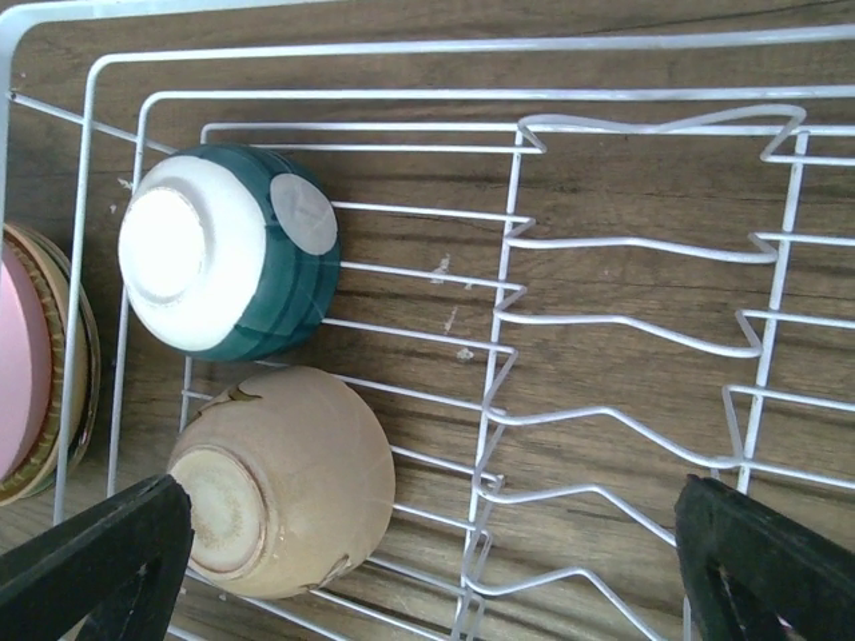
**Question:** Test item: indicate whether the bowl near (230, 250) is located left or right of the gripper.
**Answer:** left

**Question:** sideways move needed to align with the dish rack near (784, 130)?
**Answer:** right: 12.8 cm

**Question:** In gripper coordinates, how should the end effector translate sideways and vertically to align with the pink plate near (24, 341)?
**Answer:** left: 23.5 cm, down: 6.5 cm

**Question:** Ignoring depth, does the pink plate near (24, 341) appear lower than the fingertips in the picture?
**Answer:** no

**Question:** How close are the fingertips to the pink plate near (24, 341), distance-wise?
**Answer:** 30.9 cm

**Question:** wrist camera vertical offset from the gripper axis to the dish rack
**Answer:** up: 5.5 cm

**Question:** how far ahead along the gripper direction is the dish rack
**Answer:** 12.9 cm

